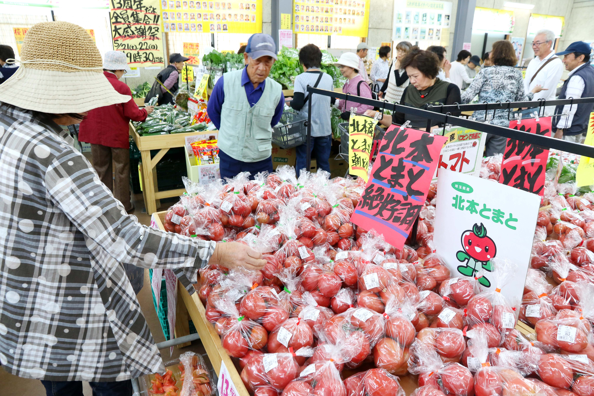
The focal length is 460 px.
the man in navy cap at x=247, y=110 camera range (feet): 8.8
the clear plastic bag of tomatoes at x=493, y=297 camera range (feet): 4.4
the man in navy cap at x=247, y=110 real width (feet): 1.4
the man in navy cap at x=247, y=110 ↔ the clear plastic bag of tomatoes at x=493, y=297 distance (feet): 5.8
